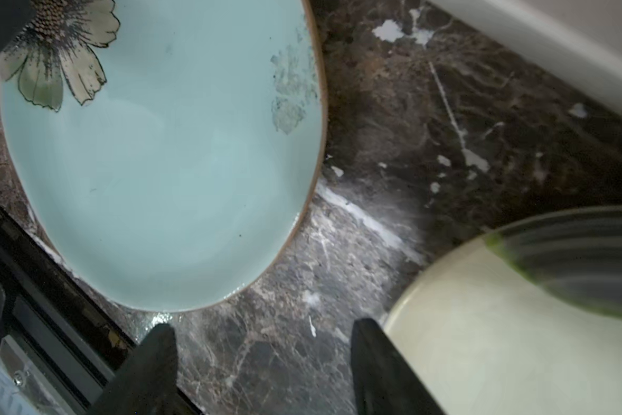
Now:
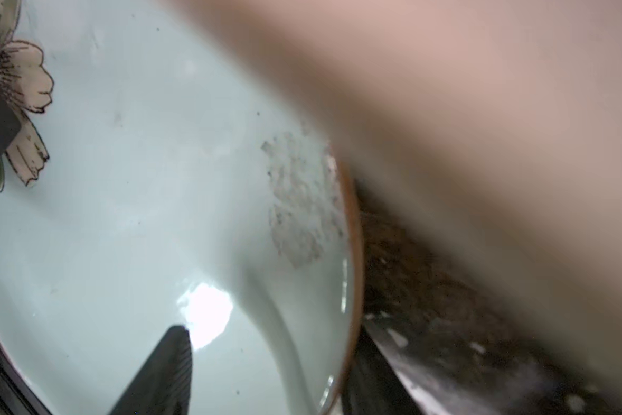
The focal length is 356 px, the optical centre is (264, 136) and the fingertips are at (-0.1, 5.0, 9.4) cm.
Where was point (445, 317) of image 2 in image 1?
[364, 149]
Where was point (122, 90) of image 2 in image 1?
[175, 31]
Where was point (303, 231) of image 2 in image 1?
[293, 107]
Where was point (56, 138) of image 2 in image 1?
[115, 67]
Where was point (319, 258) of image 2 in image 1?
[302, 119]
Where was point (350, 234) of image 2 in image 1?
[321, 95]
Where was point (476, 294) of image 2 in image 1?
[380, 130]
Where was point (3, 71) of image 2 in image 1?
[77, 16]
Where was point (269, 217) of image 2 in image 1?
[271, 106]
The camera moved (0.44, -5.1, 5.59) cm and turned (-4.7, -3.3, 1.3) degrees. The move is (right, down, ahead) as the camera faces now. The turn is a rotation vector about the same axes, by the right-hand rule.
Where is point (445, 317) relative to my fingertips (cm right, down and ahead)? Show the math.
Match in image 1: (364, 149)
Lens distortion: small
With the camera's turn undone = (364, 149) rotated by (4.7, 3.3, -1.3) degrees = (387, 117)
Parallax in y = 117 - 317 = -200 px
Pixels from centre = 117 - 136 = -19 px
Depth = (focal length * move down - pixels from centre * move ahead) / parallax = (356 * (-5.1) - (-19) * 5.59) / (-200) = (-1815.6 - (-106.21)) / (-200) = -1709.39 / (-200) = 8.5 cm
Right of the camera: about 4.3 cm
Down from the camera: about 4.1 cm
Offset = (right, down, depth) - fingertips = (4.3, 4.1, 8.5) - (-0.1, 5.0, 9.4) = (4.4, -0.9, -0.9) cm
If I closed now, would that point be between the fingertips? maybe
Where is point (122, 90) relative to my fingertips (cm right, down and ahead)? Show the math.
Match in image 1: (175, 31)
Lens distortion: small, but non-square pixels can throw off triangulation
Estimated depth: about 11.2 cm
Right of the camera = (x - centre x) * depth / focal length = (122 - 264) * 11.2 / 356 = -4.5 cm
Down from the camera = (y - centre y) * depth / focal length = (90 - 136) * 11.2 / 356 = -1.4 cm
Offset = (right, down, depth) - fingertips = (-4.5, -1.4, 11.2) - (-0.1, 5.0, 9.4) = (-4.4, -6.4, 1.8) cm
If I closed now, would that point be between the fingertips? no
